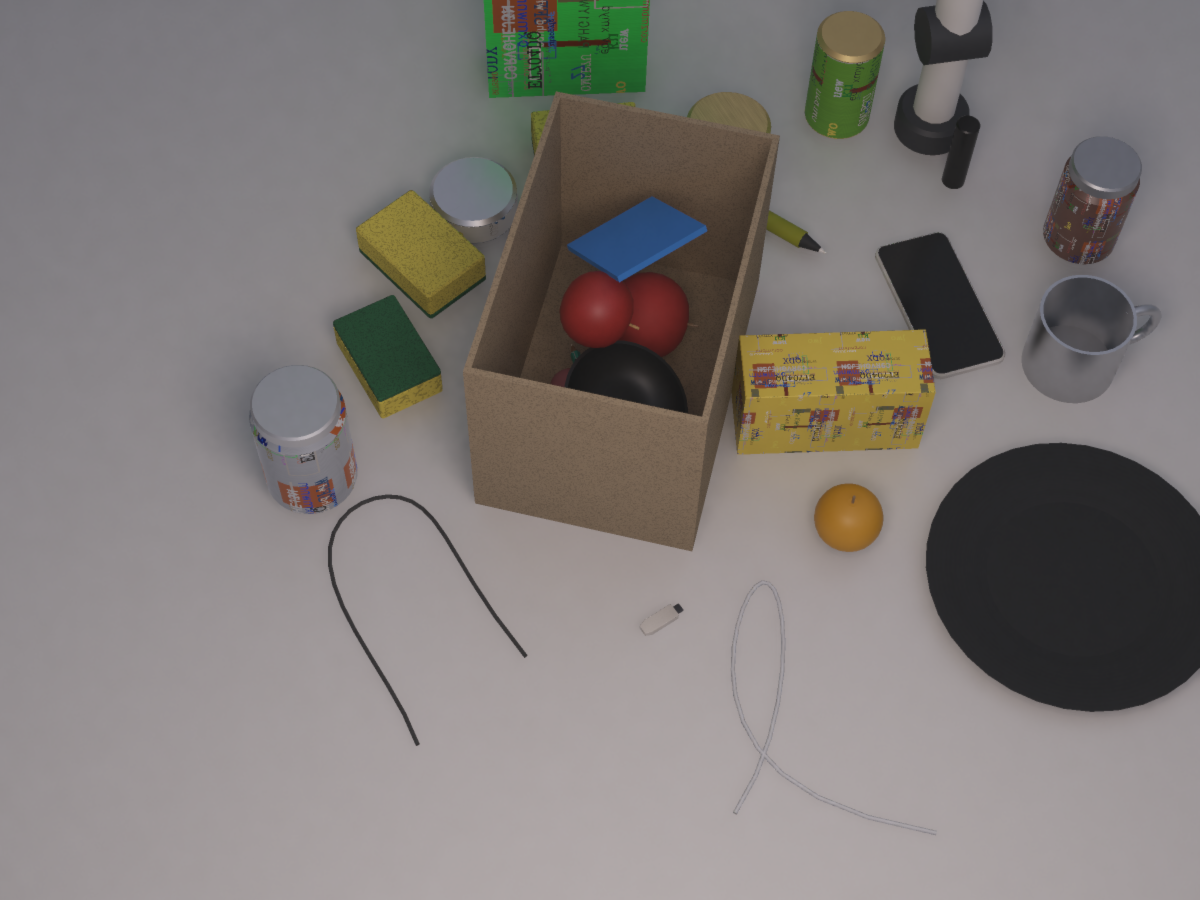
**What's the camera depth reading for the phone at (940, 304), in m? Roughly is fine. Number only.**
1.8

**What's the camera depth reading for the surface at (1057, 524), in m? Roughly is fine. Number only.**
1.7

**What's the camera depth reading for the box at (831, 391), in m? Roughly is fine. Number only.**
1.7

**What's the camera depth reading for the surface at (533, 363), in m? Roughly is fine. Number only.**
1.8

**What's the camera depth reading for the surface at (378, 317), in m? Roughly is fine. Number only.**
1.8

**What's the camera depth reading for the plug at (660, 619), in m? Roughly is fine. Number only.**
1.7

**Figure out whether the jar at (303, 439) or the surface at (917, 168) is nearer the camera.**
jar at (303, 439)

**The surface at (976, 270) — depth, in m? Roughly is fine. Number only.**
1.9

